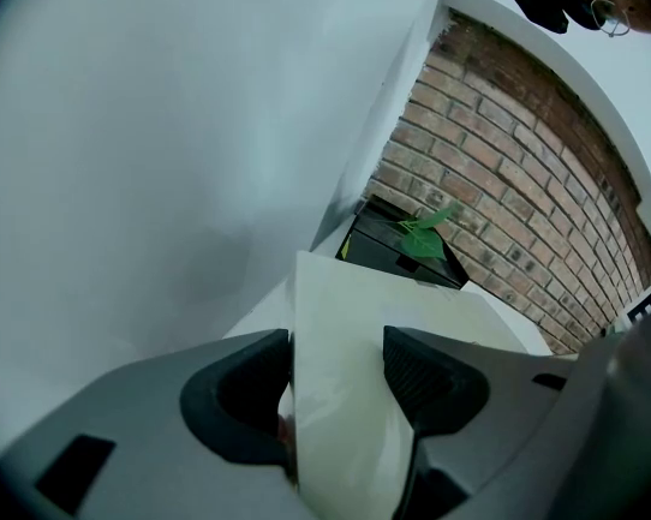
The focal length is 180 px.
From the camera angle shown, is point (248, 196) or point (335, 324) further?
point (248, 196)

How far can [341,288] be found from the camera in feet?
0.415

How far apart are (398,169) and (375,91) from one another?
252mm

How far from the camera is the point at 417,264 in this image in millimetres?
253

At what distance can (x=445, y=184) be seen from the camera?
1.352 feet

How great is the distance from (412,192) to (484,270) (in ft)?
1.154

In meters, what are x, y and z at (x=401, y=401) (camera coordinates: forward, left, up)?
(0.075, -0.036, -0.072)

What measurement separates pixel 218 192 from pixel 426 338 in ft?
0.574

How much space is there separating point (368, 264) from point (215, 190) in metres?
0.224

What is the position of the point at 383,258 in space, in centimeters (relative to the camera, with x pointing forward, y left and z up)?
(26.5, -8.8, 0.1)

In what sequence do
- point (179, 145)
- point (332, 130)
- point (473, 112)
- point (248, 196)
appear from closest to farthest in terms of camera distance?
point (179, 145) < point (248, 196) < point (332, 130) < point (473, 112)

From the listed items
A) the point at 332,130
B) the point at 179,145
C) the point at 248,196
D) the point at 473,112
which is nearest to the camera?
the point at 179,145

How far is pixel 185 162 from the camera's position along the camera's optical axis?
95mm

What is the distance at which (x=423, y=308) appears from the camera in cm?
13.7

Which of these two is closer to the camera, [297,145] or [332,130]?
[297,145]

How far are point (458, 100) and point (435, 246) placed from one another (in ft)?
1.473

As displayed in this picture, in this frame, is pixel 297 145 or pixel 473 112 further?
pixel 473 112

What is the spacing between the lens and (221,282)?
199mm

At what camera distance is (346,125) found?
22.7 centimetres

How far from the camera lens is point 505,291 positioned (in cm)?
45.8

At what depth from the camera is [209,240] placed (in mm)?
153

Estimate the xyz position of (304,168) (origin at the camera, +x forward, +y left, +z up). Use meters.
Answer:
(0.216, 0.028, 0.117)

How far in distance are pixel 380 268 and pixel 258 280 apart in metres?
0.189
